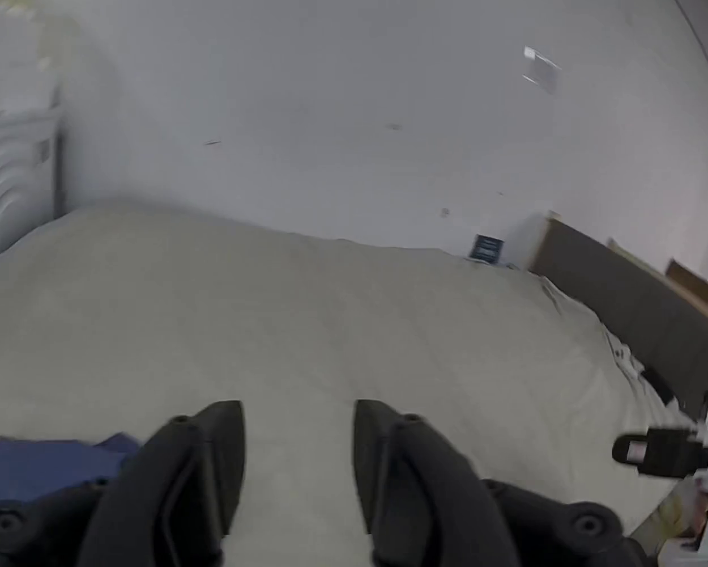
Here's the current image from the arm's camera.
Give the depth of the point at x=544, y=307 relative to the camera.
About 111.8 centimeters.
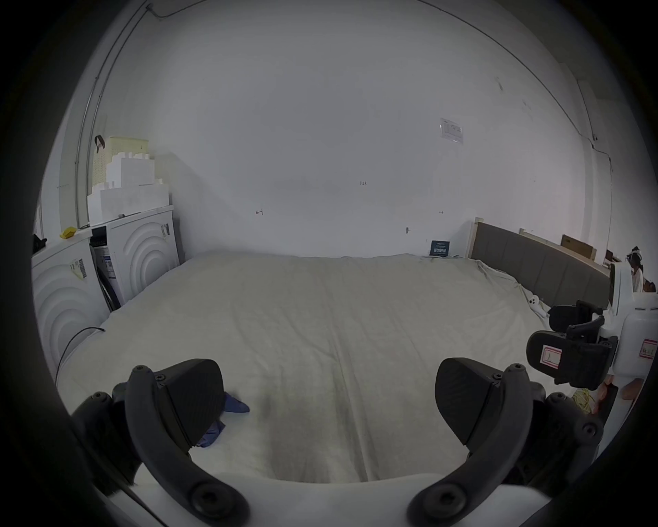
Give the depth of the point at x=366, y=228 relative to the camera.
About 124.7 centimeters.
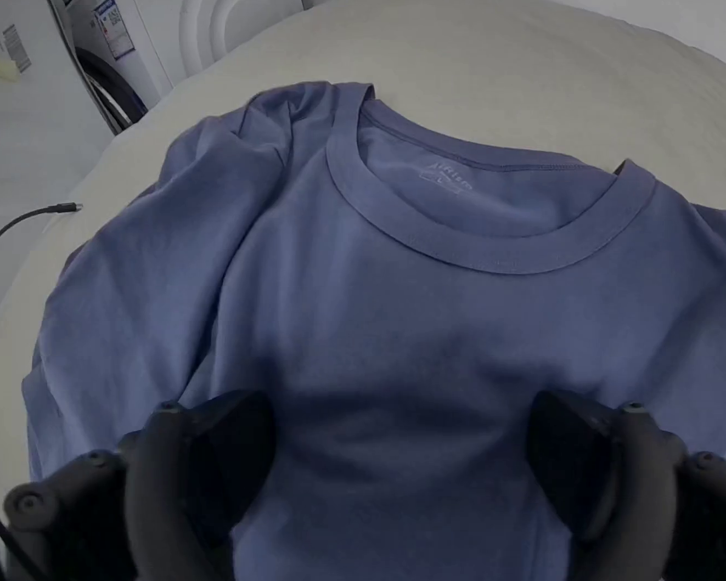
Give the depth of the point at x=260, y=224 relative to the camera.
About 17.4 centimeters.
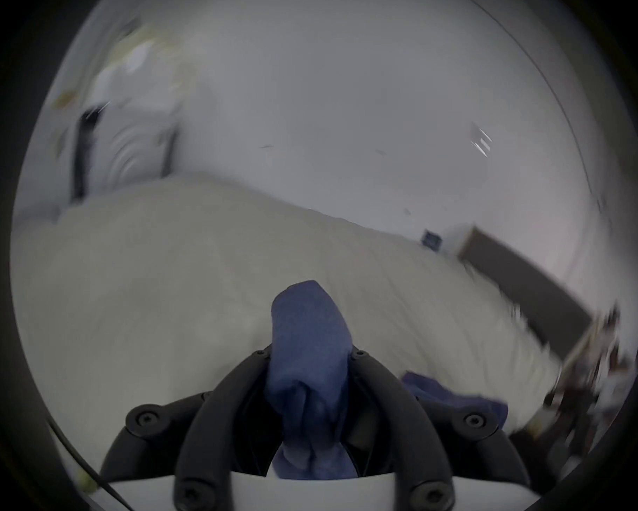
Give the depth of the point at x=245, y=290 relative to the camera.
About 35.2 centimeters.
